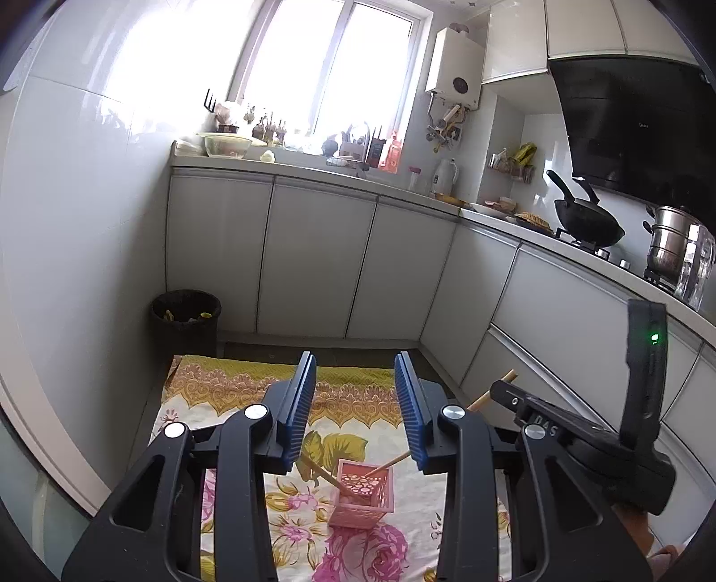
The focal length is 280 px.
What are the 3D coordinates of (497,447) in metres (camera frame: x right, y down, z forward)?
(0.039, 0.043, 0.061)

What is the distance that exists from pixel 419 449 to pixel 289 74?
5.967 ft

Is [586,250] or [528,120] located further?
[528,120]

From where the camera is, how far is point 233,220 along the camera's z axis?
89.1 cm

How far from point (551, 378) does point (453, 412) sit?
2.752 ft

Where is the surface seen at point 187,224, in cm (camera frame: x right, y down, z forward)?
(-61.7, -24.9, 84.0)

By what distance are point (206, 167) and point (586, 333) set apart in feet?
4.229

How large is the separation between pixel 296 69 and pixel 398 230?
3.978 ft

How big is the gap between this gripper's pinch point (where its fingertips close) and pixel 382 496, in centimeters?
30.4

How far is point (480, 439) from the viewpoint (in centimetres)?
6.4

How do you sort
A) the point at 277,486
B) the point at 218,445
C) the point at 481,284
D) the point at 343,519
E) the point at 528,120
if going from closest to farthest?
the point at 218,445, the point at 343,519, the point at 277,486, the point at 481,284, the point at 528,120

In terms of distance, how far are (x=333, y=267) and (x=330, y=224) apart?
0.171m

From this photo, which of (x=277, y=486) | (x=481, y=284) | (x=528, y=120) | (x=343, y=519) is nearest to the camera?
(x=343, y=519)

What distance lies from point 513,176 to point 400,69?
1001 mm

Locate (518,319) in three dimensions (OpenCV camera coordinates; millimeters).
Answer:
(541, 90, 819)

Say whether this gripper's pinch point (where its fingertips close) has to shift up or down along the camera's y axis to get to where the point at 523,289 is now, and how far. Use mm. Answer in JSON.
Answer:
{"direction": "up", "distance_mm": 48}

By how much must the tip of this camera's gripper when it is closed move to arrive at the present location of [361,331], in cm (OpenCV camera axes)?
(1.6, 14.0, 112.9)

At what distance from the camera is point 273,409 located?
0.269 feet

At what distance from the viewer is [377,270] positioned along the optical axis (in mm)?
1147

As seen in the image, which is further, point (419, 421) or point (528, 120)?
point (528, 120)

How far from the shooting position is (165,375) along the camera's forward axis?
0.821 meters

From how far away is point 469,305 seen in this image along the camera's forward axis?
1.066m

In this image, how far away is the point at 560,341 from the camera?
0.649m

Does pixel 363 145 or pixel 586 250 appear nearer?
pixel 586 250

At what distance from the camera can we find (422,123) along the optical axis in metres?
1.428

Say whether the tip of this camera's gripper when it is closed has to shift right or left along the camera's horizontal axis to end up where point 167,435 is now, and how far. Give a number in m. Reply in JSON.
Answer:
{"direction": "left", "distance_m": 0.057}

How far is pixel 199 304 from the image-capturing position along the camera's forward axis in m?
0.894
